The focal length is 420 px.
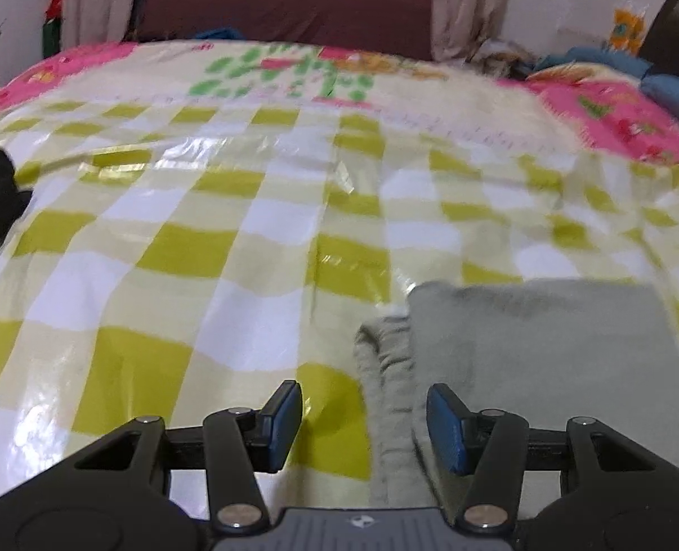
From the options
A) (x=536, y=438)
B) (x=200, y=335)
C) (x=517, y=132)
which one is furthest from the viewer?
(x=517, y=132)

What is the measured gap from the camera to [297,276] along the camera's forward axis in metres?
0.249

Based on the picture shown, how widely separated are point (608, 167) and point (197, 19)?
1.983 meters

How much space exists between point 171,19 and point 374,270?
2134mm

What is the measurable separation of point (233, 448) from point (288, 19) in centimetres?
211.1

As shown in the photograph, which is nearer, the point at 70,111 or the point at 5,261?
the point at 5,261

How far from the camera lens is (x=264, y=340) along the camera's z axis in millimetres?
206

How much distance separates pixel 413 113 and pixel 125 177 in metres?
0.438

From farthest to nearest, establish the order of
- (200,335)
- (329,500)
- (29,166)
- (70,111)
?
(70,111)
(29,166)
(200,335)
(329,500)

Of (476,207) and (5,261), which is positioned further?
(476,207)

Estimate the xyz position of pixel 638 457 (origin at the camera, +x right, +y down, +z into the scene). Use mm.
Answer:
(62, 38, 66)

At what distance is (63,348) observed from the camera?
17.5 cm

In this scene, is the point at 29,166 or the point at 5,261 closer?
the point at 5,261

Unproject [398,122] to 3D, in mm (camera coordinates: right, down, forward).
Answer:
(78, -209, 546)

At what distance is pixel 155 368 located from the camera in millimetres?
177

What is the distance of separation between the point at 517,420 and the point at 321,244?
0.200 m

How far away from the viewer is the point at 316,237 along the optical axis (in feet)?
0.929

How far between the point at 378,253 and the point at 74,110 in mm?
487

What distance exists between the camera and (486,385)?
16.8 cm

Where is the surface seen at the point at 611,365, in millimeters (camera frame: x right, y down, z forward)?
(144, 47, 187)

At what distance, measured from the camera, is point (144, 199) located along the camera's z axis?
296 millimetres

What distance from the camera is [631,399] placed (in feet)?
0.567

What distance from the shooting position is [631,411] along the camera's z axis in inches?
6.57
